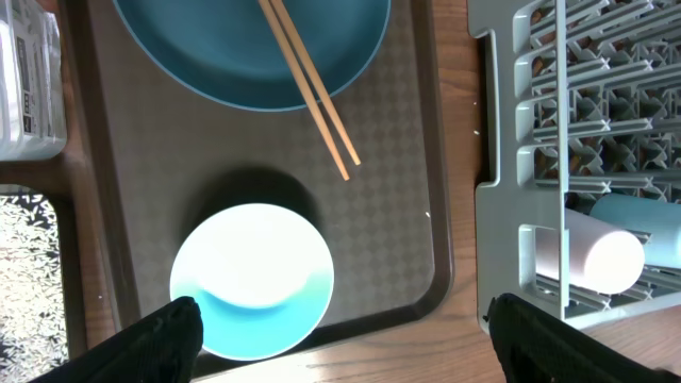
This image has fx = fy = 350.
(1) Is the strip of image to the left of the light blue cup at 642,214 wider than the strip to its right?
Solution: Yes
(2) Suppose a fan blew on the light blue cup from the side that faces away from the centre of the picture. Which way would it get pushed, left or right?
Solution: Left
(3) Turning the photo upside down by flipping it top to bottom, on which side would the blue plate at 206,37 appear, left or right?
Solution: Left
